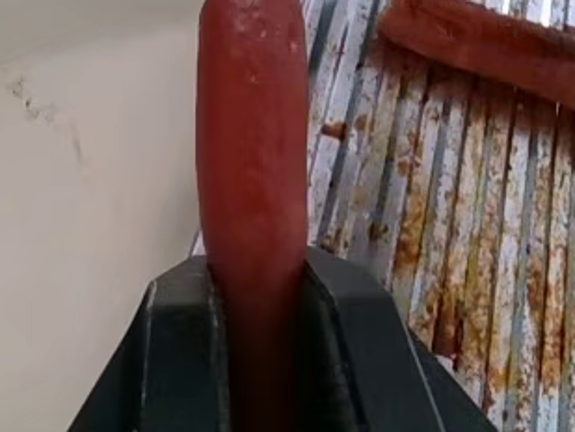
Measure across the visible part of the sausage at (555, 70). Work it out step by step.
Real size ≈ 1.8 cm
Opposite edges: (543, 98), (571, 33)
Size in the image = √((571 - 543)² + (98 - 33)²) = 71 px
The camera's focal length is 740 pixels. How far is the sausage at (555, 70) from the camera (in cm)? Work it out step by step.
Depth = focal length × real size / size in the image = 740 × 1.8 / 71 = 18.8 cm
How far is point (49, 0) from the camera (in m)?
0.21
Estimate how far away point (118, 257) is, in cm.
18.1
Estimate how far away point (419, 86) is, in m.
0.21
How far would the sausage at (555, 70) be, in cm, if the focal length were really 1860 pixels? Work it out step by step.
Depth = focal length × real size / size in the image = 1860 × 1.8 / 71 = 47.2 cm
